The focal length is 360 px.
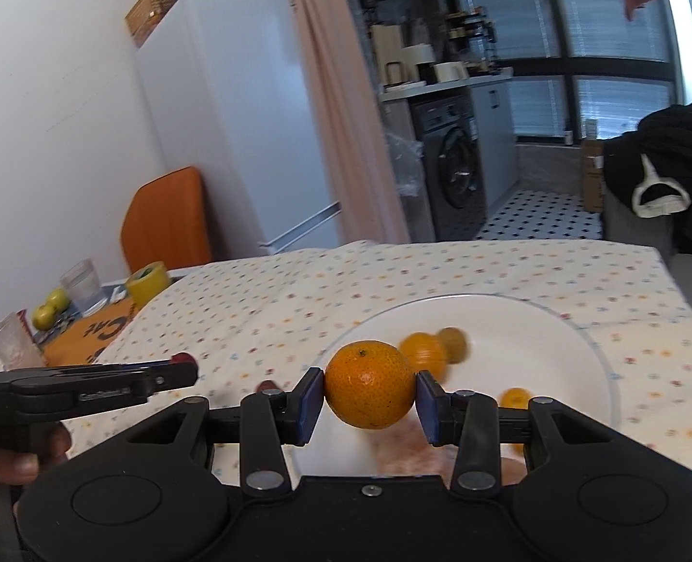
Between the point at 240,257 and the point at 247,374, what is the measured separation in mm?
932

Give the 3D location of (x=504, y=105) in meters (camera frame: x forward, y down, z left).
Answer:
(2.110, -1.226, -1.076)

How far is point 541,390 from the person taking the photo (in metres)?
0.213

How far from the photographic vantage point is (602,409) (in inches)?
6.35

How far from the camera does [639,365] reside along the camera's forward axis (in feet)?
0.668

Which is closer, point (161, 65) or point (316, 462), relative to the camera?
point (316, 462)

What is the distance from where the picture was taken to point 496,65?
2146 mm

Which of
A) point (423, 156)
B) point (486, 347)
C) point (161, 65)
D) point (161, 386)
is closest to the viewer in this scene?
point (161, 386)

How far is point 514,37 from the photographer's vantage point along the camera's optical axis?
1988mm

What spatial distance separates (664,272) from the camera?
0.282 meters

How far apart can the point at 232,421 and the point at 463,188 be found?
76.59 inches

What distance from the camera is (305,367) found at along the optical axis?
0.322m

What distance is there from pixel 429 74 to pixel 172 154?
1.396 meters

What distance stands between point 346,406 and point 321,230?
113.5 cm

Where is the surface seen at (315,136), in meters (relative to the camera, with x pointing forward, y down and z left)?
(1.140, -0.484, 0.107)

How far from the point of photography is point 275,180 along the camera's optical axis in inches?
41.98

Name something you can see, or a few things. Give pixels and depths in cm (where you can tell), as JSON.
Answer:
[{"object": "glass", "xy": [82, 283]}, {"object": "darker small fruit", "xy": [452, 344], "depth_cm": 25.7}, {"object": "white plate", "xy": [545, 339], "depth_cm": 23.1}, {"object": "orange mandarin", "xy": [370, 390], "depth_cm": 12.1}]

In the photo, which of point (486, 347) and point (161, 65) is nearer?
point (486, 347)
